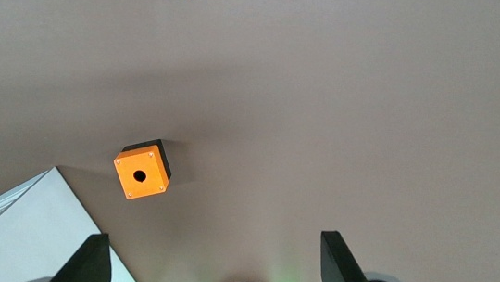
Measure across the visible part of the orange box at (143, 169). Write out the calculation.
Physical size ≈ 8.7 cm
Opposite edges: (118, 175), (168, 164)
Apparent size = √((168 − 118)² + (175 − 164)²) = 51 px
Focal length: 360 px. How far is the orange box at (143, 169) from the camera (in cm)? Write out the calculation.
Depth = focal length × physical size ÷ apparent size = 360 × 8.7 ÷ 51 = 61.4 cm
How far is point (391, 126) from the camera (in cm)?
65.5
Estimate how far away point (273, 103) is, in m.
0.643
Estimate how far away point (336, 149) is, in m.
0.667
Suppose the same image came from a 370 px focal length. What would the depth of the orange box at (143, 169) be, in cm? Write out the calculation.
Depth = focal length × physical size ÷ apparent size = 370 × 8.7 ÷ 51 = 63.1 cm
